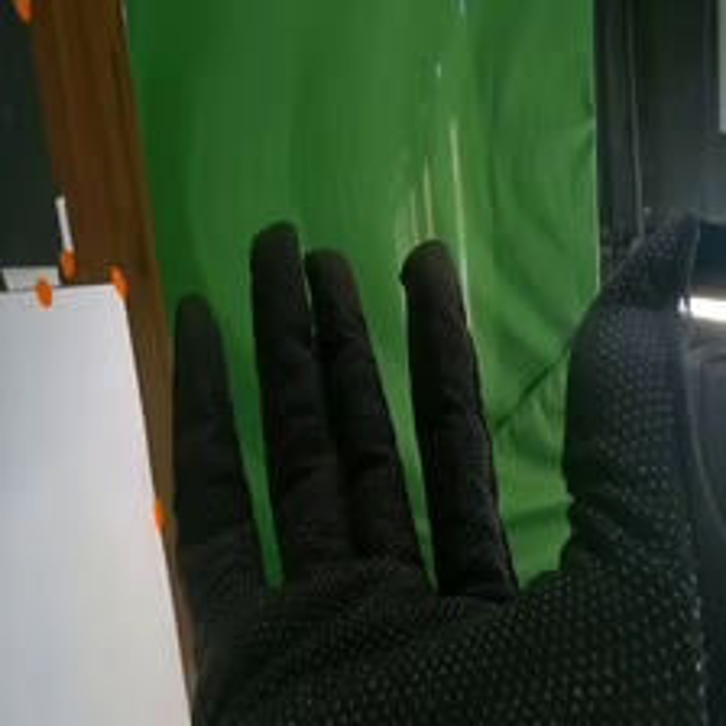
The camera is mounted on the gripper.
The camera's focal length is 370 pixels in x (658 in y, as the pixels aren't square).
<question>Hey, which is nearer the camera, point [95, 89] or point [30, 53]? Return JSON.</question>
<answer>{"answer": "point [30, 53]"}</answer>
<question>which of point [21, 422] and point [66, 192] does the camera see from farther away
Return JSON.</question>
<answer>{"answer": "point [66, 192]"}</answer>
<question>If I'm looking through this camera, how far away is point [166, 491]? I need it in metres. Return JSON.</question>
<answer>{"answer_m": 0.390}</answer>
